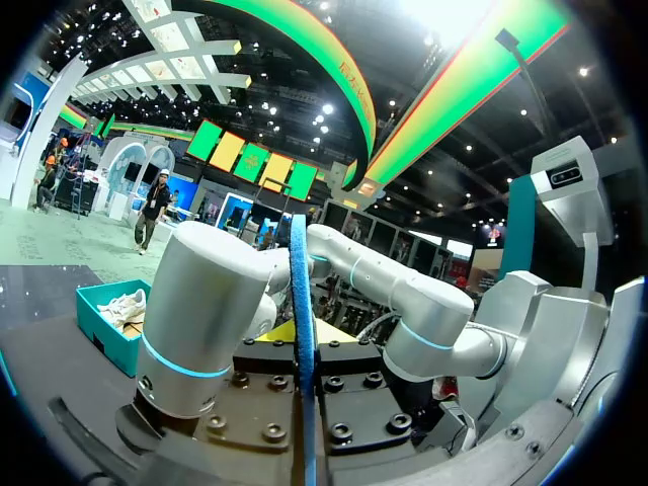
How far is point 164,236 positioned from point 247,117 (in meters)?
4.604

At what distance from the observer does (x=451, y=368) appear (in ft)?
0.932

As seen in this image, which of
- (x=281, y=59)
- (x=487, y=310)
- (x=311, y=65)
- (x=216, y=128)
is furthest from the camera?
(x=216, y=128)

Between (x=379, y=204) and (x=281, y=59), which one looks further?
(x=379, y=204)

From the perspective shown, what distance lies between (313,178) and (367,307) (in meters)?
5.309

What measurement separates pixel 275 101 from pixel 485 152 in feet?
19.495

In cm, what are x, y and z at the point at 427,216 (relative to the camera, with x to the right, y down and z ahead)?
(401.7, -94.2, 698.7)

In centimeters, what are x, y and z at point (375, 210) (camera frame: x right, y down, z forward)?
(199.2, -109.5, 707.4)

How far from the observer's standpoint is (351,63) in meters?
3.136

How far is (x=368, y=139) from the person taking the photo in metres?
4.973

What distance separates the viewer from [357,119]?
4358mm

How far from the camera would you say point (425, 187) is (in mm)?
6420

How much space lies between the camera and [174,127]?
6.190 metres

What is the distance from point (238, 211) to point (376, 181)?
4.566 meters

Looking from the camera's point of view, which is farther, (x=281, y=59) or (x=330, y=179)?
(x=330, y=179)

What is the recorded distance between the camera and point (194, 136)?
5999 mm

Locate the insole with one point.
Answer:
[300, 304]

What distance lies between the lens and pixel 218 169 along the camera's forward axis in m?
6.516
